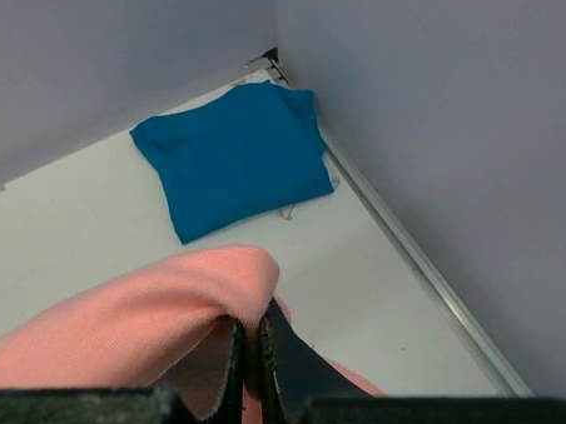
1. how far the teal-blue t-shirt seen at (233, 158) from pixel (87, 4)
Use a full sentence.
The vector from the teal-blue t-shirt seen at (233, 158) to pixel (87, 4) has a length of 26.5 cm.
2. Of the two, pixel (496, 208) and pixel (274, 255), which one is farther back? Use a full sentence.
Out of pixel (496, 208) and pixel (274, 255), the one further from the camera is pixel (274, 255).
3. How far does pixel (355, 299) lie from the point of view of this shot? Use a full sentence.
The depth of pixel (355, 299) is 59.7 cm.
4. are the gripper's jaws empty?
no, they're holding cloth
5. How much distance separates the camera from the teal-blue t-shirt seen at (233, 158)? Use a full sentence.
Looking through the camera, the teal-blue t-shirt seen at (233, 158) is about 67.7 cm away.
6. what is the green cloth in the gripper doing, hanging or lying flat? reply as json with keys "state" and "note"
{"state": "hanging", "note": "the cloth in the gripper is pinkish-orange, not green"}
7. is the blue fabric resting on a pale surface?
yes, it's lying on a whitish surface.
